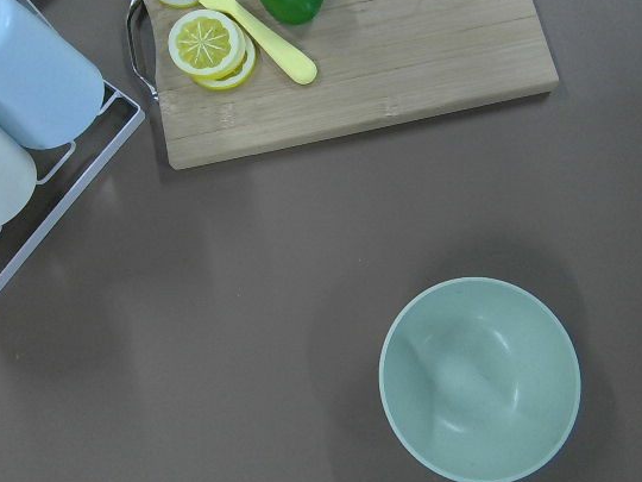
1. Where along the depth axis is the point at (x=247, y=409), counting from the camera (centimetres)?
41.9cm
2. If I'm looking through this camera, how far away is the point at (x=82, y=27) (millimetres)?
485mm
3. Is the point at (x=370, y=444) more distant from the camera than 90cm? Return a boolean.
false
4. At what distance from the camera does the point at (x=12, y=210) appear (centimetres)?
36.7cm
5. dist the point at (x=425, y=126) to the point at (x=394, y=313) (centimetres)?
15.8cm
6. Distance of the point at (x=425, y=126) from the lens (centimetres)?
46.2cm
